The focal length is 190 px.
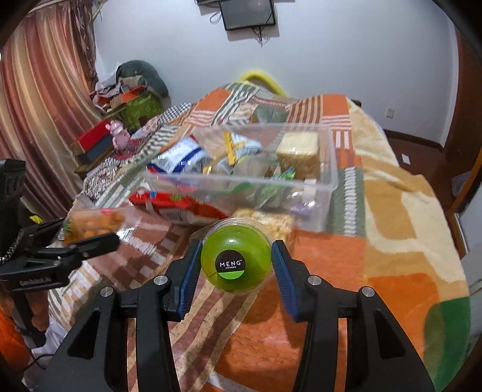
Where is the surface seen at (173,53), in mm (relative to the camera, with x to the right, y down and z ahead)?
(-564, -1333, 1231)

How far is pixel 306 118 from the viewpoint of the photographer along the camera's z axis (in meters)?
0.558

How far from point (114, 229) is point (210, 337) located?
0.134 metres

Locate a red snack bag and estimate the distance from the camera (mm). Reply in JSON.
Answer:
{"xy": [175, 205], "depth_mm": 162}

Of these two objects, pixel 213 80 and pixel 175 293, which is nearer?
pixel 175 293

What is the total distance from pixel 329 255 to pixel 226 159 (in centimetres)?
19.1

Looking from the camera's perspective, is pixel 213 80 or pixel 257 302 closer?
pixel 257 302

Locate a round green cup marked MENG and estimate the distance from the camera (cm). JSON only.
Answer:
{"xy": [237, 260], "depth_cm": 10.1}

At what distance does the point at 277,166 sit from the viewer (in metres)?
0.258

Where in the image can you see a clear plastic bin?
(327, 193)

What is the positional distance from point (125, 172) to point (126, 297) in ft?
1.305

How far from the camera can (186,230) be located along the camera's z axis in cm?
24.5

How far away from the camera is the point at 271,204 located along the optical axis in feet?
0.649

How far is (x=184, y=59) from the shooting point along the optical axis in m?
1.275

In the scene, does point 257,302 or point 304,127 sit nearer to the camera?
point 257,302

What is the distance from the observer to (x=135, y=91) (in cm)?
131.2

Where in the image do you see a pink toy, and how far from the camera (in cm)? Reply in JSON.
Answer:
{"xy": [119, 137], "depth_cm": 94.3}

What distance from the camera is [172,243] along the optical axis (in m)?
0.232

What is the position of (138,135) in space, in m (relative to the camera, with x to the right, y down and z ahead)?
(-0.616, -0.415, 1.027)

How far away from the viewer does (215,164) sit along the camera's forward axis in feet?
0.850

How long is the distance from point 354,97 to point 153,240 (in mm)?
1747
